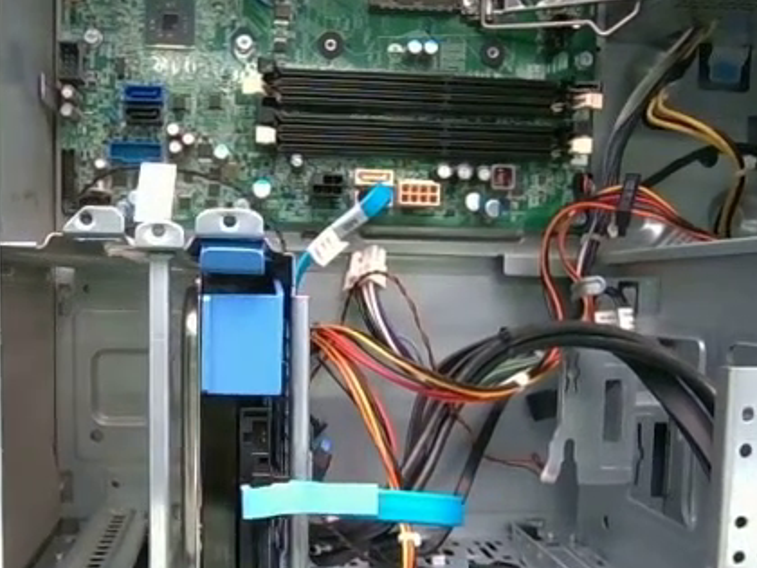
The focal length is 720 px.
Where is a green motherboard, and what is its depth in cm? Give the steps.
Location: (209, 11)
Opposite edges: (60, 58), (592, 70)
Size in pixels = √((592 - 60)² + (70 - 58)²) = 532 px
True size ≈ 24.2 cm
Depth = focal length × true size / size in pixels = 720 × 24.2 / 532 = 32.8 cm
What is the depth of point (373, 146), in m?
0.321
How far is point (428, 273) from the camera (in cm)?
34.4
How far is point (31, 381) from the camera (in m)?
0.291
